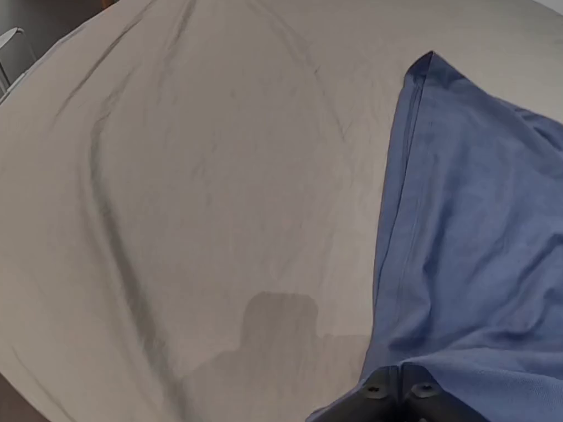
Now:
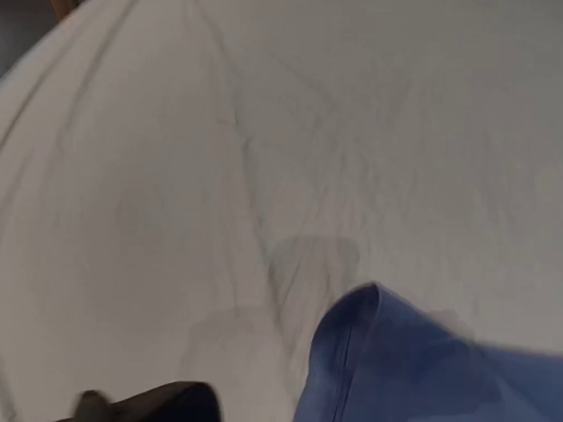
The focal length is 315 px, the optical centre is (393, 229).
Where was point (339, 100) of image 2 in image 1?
[370, 58]
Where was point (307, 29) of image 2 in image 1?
[343, 21]
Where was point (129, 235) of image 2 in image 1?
[248, 105]
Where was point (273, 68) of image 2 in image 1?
[327, 39]
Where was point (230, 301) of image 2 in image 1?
[321, 133]
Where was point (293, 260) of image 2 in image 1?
[355, 119]
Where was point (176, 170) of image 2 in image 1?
[277, 79]
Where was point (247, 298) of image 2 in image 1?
[331, 132]
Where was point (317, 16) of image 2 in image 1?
[347, 14]
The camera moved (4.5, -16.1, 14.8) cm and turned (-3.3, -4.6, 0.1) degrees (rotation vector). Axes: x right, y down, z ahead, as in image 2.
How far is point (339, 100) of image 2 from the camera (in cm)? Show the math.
Match in image 1: (370, 58)
Lens distortion: too large to triangulate
Depth by eye: about 25.0 cm
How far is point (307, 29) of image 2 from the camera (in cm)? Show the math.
Match in image 1: (343, 21)
Lens distortion: too large to triangulate
Depth by eye: about 29.7 cm
